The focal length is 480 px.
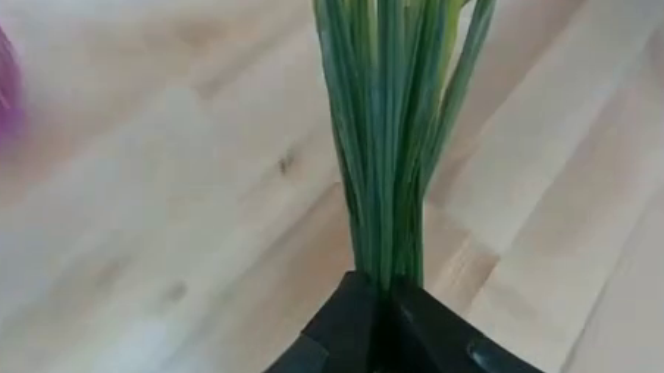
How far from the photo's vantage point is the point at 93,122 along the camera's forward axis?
0.211m

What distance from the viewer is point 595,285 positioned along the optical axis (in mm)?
204

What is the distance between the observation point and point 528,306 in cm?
19.5

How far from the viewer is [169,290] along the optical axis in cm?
18.0

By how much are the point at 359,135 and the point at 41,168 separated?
0.156m

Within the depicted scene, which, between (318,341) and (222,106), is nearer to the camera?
(318,341)

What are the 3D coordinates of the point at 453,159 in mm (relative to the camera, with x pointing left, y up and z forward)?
(-58, 13, 227)

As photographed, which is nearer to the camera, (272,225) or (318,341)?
(318,341)

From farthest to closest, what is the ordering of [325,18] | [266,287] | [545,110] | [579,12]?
[579,12] > [545,110] > [266,287] > [325,18]

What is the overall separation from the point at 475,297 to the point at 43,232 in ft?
0.573

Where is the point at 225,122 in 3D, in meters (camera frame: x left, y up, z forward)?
(0.049, 0.029, 0.221)

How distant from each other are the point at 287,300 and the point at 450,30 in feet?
0.385

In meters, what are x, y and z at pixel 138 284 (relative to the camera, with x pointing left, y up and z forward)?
(0.074, -0.037, 0.179)

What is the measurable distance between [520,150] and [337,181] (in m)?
0.094

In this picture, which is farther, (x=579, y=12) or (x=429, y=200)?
(x=579, y=12)

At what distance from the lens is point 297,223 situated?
0.657 feet

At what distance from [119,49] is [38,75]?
38 millimetres

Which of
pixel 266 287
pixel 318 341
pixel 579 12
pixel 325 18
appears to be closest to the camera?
pixel 318 341

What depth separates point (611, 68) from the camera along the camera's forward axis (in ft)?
0.891

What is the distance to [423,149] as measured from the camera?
110mm

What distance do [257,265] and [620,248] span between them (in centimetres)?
16.4

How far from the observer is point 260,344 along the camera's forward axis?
0.174 meters

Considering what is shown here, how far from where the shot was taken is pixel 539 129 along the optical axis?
0.797ft
